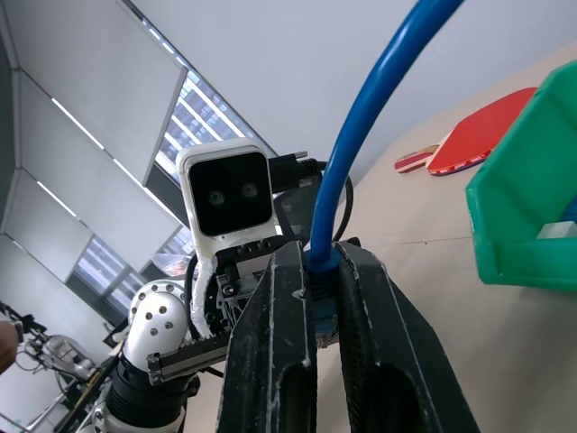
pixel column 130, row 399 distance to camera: 0.27 metres
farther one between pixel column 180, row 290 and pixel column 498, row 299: pixel column 180, row 290
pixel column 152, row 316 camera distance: 0.27 metres
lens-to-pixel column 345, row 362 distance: 0.07 metres
